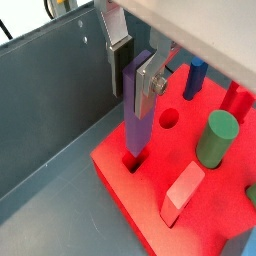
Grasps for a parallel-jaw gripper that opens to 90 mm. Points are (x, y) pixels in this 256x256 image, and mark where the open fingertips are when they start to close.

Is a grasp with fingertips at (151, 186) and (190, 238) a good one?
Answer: Yes

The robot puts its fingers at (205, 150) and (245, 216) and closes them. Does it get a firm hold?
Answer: No

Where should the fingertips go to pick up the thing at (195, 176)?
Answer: [[165, 181], [194, 217]]

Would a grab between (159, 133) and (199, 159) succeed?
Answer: No

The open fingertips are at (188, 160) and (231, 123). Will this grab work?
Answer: Yes

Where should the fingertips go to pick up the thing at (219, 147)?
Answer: [[193, 129], [234, 160]]

